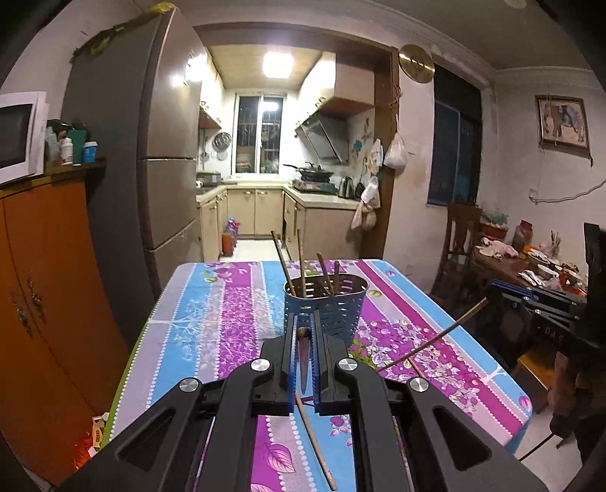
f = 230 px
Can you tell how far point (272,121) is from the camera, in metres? Approx. 3.256 m
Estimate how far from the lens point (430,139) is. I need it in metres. Approx. 1.468 m
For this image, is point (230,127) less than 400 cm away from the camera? Yes
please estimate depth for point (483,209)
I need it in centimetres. Approx. 180.4 cm
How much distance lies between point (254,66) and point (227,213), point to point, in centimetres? Approx. 203.0 cm
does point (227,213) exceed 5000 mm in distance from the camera No
